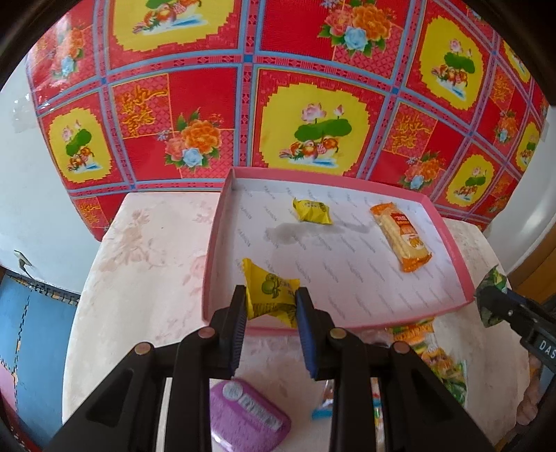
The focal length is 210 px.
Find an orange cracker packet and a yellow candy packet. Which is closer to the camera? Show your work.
Orange cracker packet: at (400, 236), depth ≈ 20.0 cm
Yellow candy packet: at (269, 294), depth ≈ 10.8 cm
Depths: 10.8 < 20.0
Answer: yellow candy packet
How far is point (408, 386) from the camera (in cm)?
4.5
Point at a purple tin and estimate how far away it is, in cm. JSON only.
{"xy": [247, 417], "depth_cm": 9.6}
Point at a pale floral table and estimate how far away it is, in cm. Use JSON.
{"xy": [139, 261], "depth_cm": 17.4}
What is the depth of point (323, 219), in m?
0.219
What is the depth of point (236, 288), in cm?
10.8
